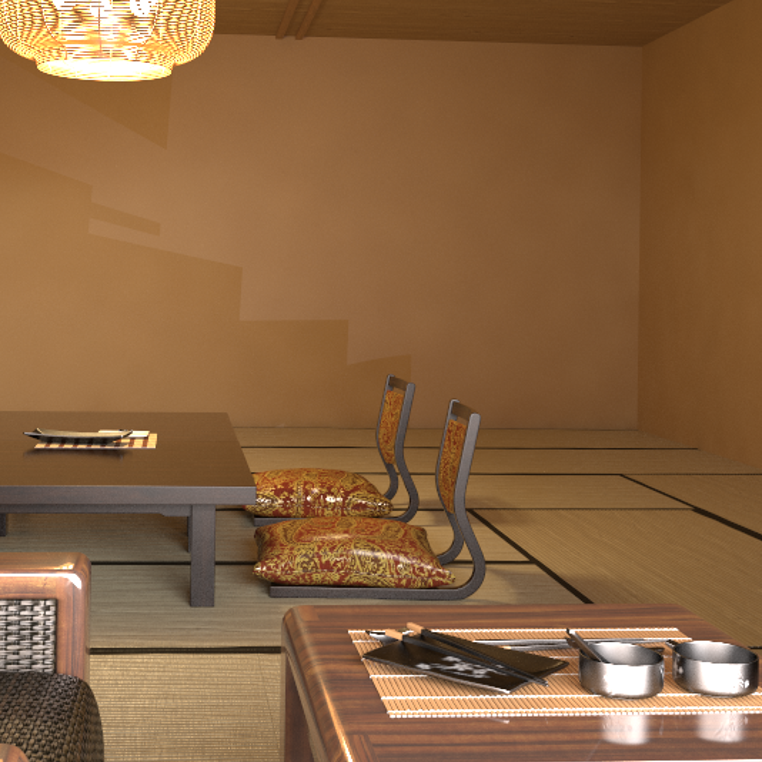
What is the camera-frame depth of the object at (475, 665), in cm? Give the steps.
Edges: (380, 646), (547, 683)
Physical size across the view ≈ 18.1 cm
Apparent size = sqrt((547 - 380)^2 + (683 - 646)^2) = 171 px
Focal length ≈ 1270 px
Distance = focal length * physical size / apparent size = 1270 * 18.1 / 171 = 134.4 cm
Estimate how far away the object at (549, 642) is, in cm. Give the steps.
Edges: (477, 642), (644, 642)
Physical size across the view ≈ 19.2 cm
Apparent size = 644 - 477 = 167 px
Distance = focal length * physical size / apparent size = 1270 * 19.2 / 167 = 146.0 cm
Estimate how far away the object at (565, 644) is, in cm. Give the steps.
Edges: (501, 644), (666, 644)
Physical size across the view ≈ 18.8 cm
Apparent size = 666 - 501 = 165 px
Distance = focal length * physical size / apparent size = 1270 * 18.8 / 165 = 144.7 cm
